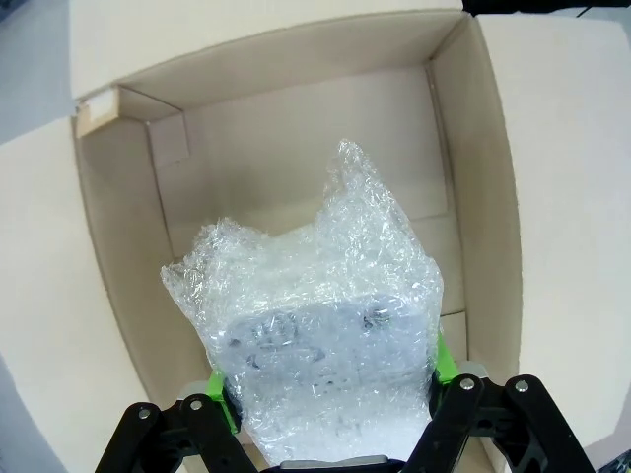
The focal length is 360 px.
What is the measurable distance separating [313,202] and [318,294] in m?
0.189

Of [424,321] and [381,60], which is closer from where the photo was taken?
[424,321]

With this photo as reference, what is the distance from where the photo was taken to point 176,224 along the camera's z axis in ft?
0.966

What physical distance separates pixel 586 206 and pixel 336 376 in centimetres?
17.8

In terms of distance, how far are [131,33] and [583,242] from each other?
0.298 m

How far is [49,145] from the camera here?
0.584 feet

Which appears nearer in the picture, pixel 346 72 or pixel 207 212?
pixel 346 72

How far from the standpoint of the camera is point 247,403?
0.374 feet

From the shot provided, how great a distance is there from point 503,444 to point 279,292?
87 mm

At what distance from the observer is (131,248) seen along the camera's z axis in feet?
0.774

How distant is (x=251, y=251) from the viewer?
0.116 meters

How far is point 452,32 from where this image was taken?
184 millimetres

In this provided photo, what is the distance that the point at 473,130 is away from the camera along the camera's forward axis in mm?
208

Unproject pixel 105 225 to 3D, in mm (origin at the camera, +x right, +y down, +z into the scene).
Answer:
(-138, -10, 208)

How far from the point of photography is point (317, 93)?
0.266 m

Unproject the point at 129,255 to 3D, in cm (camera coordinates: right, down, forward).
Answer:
(-13.3, 1.1, 23.3)

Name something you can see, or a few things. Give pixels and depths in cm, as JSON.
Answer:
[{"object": "wrapped clock", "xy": [320, 340], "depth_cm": 10.4}]

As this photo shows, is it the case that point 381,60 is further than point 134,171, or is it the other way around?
point 134,171
